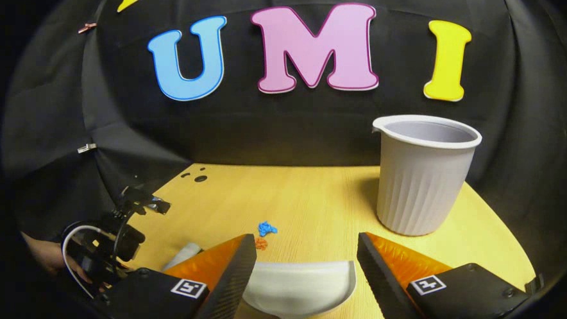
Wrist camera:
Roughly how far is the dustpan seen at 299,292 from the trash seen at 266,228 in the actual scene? About 19.7 cm.
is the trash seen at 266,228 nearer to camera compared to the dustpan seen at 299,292 No.
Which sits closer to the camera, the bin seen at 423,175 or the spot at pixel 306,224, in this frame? The bin seen at 423,175.
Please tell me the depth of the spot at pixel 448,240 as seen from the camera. About 30.1 cm.
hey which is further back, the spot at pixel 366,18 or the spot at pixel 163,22 The spot at pixel 163,22.
